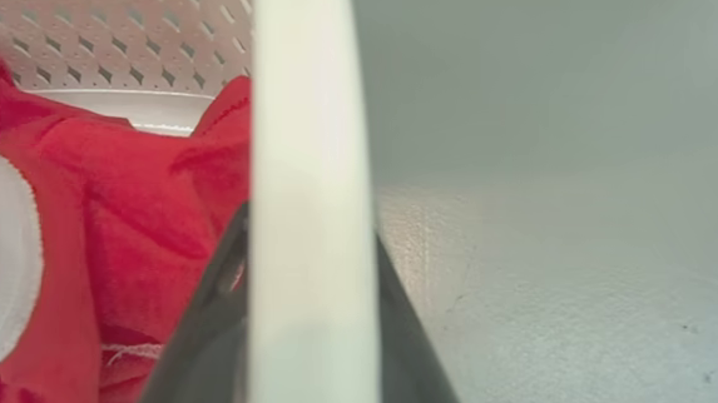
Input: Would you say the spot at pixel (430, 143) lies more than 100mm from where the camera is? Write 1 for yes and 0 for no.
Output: 1
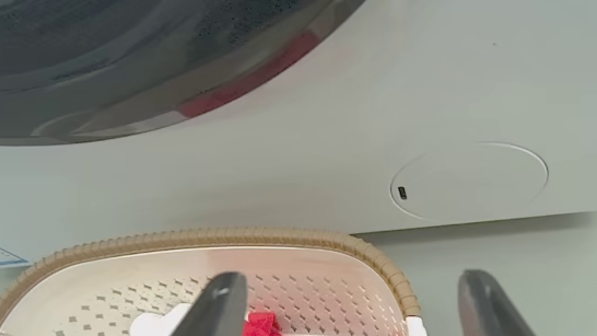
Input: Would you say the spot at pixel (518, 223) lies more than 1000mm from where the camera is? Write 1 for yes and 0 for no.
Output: 0
